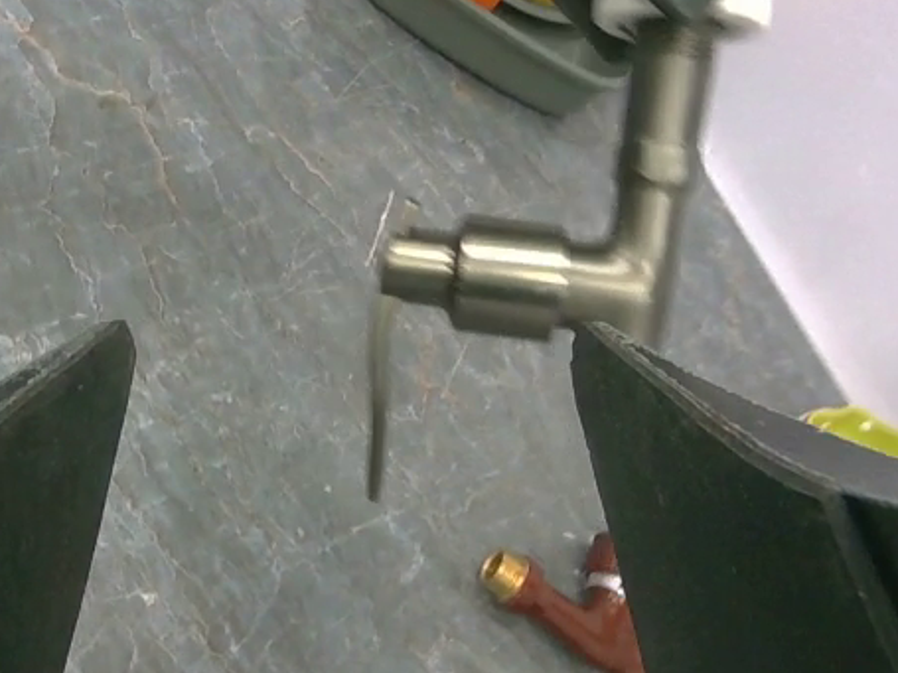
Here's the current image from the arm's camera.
Tell me whether the reddish-brown tap at (595, 628) is left or right of the end effector.
right
Estimate the distance between the camera and the reddish-brown tap at (595, 628).
around 0.373 m
